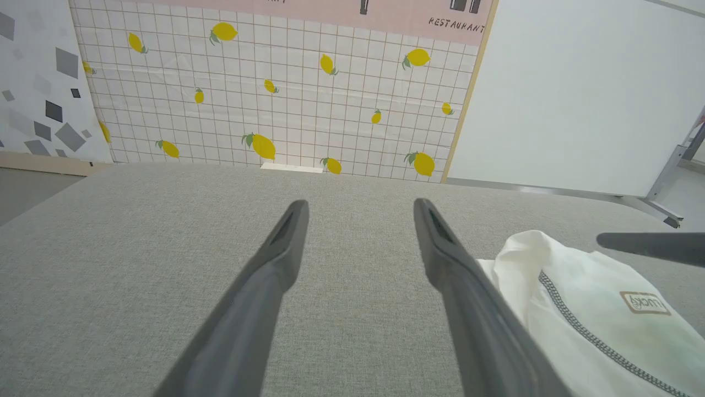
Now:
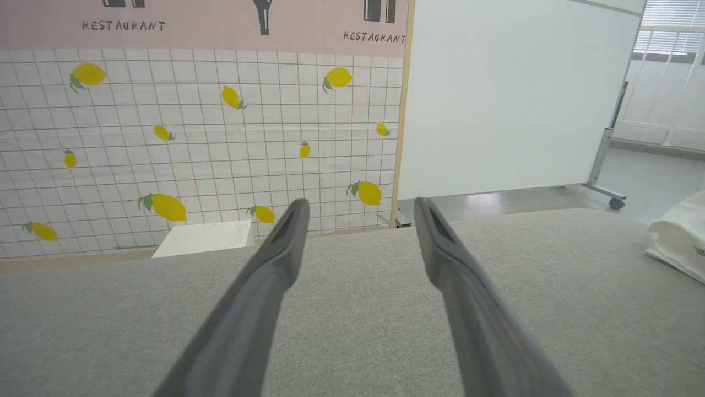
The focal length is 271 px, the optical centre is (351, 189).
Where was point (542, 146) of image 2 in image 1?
[605, 151]
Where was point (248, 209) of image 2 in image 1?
[321, 159]
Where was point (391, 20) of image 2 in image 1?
[474, 10]
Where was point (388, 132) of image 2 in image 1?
[451, 112]
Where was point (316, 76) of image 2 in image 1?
[398, 54]
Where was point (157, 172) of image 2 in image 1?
[260, 117]
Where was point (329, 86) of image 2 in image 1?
[408, 64]
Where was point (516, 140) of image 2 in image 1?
[577, 140]
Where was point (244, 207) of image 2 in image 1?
[319, 157]
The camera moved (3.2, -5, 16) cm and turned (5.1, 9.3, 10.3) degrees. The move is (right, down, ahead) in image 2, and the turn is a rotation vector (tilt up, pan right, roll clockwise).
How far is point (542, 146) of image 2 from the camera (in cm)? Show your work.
Match in image 1: (605, 151)
Lens distortion: too large to triangulate
Depth: about 123.8 cm
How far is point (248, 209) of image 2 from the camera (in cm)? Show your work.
Match in image 1: (321, 159)
Lens distortion: small
With the camera's turn undone = (321, 159) rotated by (-5.1, -9.3, -10.3) degrees = (273, 193)
Shift in x = 273 - 248 = 25 px
Pixels from centre = 273 - 351 = -78 px
Depth = (focal length * move right - pixels from centre * move ahead) / shift = (271 * 3.2 - (-78) * 16) / 25 = (867.2 - (-1248)) / 25 = 2115.2 / 25 = 84.6 cm
